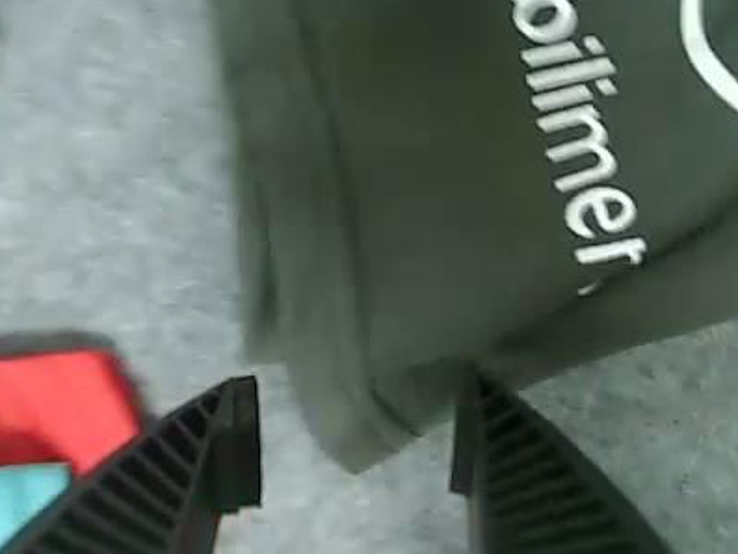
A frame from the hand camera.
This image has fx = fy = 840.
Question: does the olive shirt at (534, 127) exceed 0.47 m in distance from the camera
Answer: no

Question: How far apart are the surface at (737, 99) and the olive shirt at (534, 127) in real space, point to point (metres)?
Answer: Somewhere around 0.048 m.

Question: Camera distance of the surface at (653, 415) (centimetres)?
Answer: I'd estimate 21.9 cm.

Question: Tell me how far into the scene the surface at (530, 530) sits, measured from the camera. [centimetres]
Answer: Looks like 9.7 cm.

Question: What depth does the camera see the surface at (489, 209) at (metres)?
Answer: That's 0.214 m.

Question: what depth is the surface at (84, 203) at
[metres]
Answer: I'd say 0.217 m.

